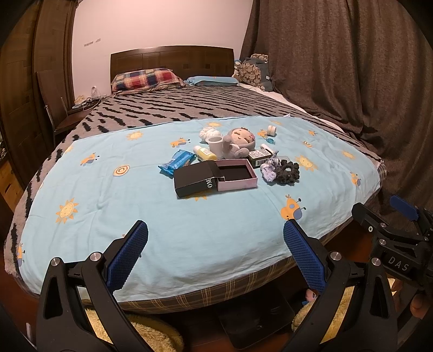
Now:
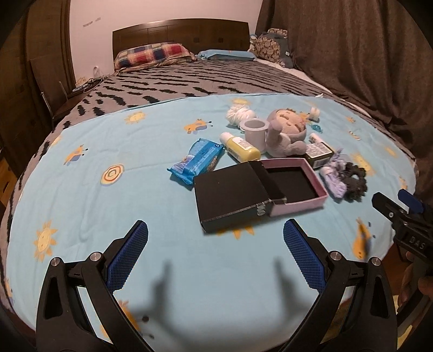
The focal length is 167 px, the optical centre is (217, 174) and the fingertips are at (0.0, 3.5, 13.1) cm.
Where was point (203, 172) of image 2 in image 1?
[179, 167]
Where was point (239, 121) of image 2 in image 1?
[206, 138]
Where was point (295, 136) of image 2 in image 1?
[244, 146]
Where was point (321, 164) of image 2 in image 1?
[262, 162]
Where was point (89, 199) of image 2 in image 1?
[105, 185]
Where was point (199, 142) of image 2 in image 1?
[179, 151]
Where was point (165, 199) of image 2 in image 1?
[156, 183]
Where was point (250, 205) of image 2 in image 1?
[202, 179]
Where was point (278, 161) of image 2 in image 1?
[228, 161]
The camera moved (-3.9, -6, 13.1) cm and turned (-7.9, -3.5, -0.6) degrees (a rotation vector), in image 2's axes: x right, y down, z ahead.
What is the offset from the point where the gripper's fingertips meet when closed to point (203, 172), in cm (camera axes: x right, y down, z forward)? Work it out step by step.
In image 1: (179, 167)
Lens distortion: small
Corrected for the turn = (179, 167) rotated by (7.9, 3.5, 0.6) degrees = (189, 144)
Shift in y = 144 − 172 = -28 px
Pixels from centre = 144 − 174 = -30 px
Depth = (focal length × move down − pixels from centre × move ahead) / shift = (167 × (-6) − (-30) × 13.1) / (-28) = (-1002 − (-393)) / (-28) = -609 / (-28) = 21.8 cm
Right of the camera = (x − centre x) × depth / focal length = (203 − 217) × 21.8 / 167 = -1.8 cm
Down from the camera = (y − centre y) × depth / focal length = (172 − 174) × 21.8 / 167 = -0.3 cm
Offset = (right, down, depth) − fingertips = (-1.8, -0.3, 21.8) − (0.0, 3.5, 13.1) = (-1.8, -3.8, 8.7) cm
Between the fingers? no
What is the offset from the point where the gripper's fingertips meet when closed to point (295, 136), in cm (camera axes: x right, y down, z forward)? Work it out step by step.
In image 1: (244, 146)
Lens distortion: too large to triangulate
Depth ≈ 25.4 cm
Right of the camera ≈ 13.1 cm
Down from the camera ≈ -6.4 cm
Offset = (right, down, depth) − fingertips = (13.1, -6.4, 25.4) − (0.0, 3.5, 13.1) = (13.1, -9.9, 12.3) cm
Between the fingers? no
